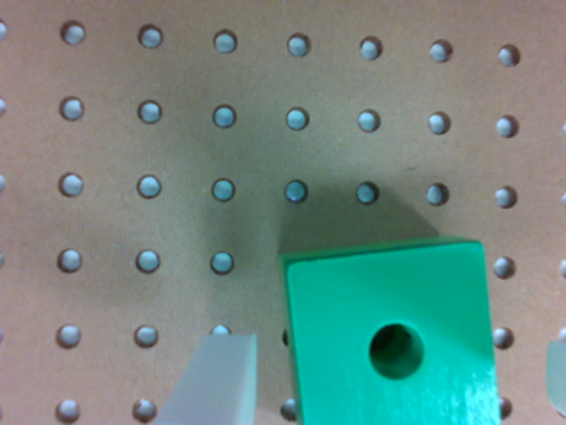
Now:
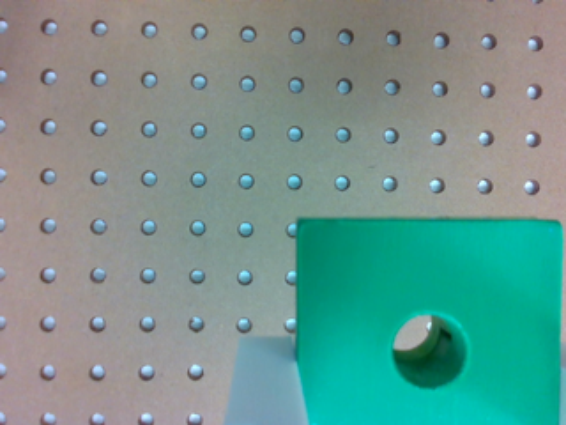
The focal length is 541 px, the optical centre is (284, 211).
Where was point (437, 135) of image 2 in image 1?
[506, 123]
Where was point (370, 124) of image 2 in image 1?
[409, 106]
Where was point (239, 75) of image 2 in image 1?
[212, 27]
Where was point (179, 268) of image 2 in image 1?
[119, 323]
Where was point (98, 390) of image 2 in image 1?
out of view
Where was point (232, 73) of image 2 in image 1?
[201, 24]
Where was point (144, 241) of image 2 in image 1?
[63, 283]
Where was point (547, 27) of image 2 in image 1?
out of view
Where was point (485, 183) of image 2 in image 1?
out of view
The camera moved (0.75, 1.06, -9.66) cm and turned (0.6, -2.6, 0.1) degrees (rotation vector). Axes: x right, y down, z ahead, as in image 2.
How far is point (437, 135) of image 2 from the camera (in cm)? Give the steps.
Match in image 1: (506, 123)
Lens distortion: small
Corrected for the turn = (506, 123) rotated by (-0.6, 2.6, -0.1) degrees = (535, 127)
Shift in x = 535 - 437 = 98 px
Pixels from centre = 535 - 284 = 251 px
Depth = (focal length * move right - pixels from centre * move ahead) / shift = (541 * 0.75 - 251 * (-9.66)) / 98 = (405.75 - (-2424.66)) / 98 = 2830.41 / 98 = 28.9 cm
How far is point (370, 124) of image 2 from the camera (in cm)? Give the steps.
Match in image 1: (409, 106)
Lens distortion: small
Corrected for the turn = (409, 106) rotated by (-0.6, 2.6, -0.1) degrees = (435, 110)
Shift in x = 435 - 370 = 65 px
Pixels from centre = 435 - 284 = 151 px
Depth = (focal length * move right - pixels from centre * move ahead) / shift = (541 * 0.75 - 151 * (-9.66)) / 65 = (405.75 - (-1458.66)) / 65 = 1864.41 / 65 = 28.7 cm
